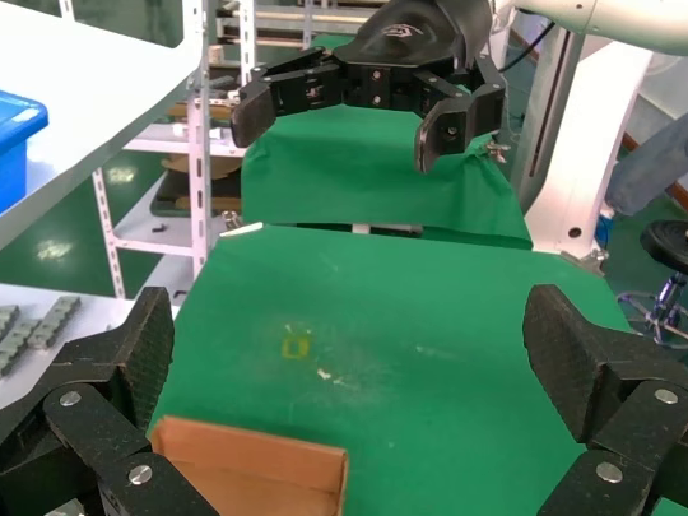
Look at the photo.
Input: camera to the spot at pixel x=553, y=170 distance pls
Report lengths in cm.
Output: 192
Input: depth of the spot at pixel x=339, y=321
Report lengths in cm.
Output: 74
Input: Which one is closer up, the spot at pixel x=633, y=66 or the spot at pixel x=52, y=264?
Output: spot at pixel x=633, y=66
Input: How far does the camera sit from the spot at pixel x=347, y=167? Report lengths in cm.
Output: 141
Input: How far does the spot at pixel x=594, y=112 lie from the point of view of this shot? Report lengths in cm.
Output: 179
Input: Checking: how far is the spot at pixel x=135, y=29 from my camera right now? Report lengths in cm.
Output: 400
